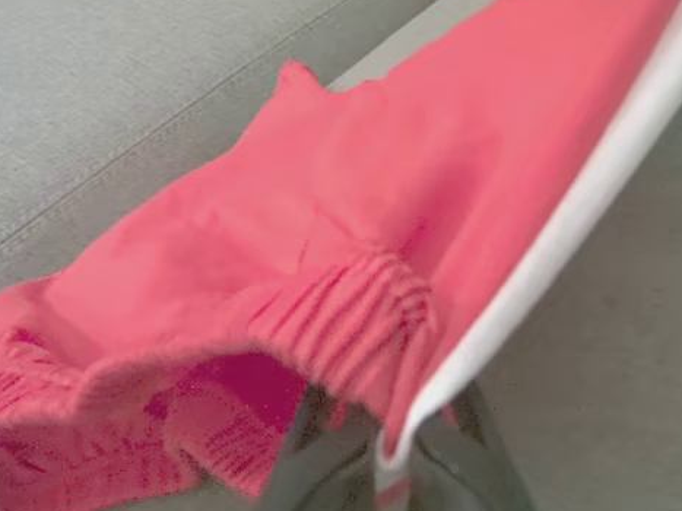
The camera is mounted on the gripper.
1. depth from camera for pixel (79, 482)
(in metres) Reply in plain English.
Pixel (79, 482) sits about 0.198 m away.
2. How far does the camera sit from pixel (586, 435), in metres? Reply in plain English.
Looks like 0.175 m.
3. Distance of pixel (121, 168) from the lens, in metres? Reply in plain English.
0.444 m, roughly.
4. What depth does the camera see pixel (212, 121) at, in metres? Reply in plain English.
Roughly 0.477 m.
5. Length of the straight line joining pixel (121, 168) and pixel (32, 500), in metres? Reply in plain English.
Just about 0.277 m.
